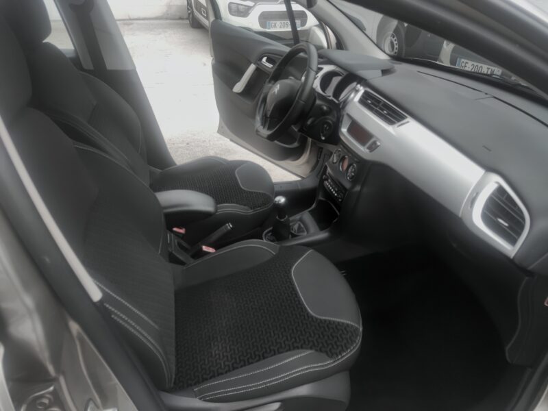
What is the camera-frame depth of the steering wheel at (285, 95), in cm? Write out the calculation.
Edges: (312, 44), (266, 139)
Actual size across the line of sight ≈ 38.7 cm
Size in the image = sqrt((312 - 266)^2 + (139 - 44)^2) = 106 px
Focal length ≈ 380 px
Distance from the camera = focal length * actual size / size in the image = 380 * 38.7 / 106 = 138.7 cm
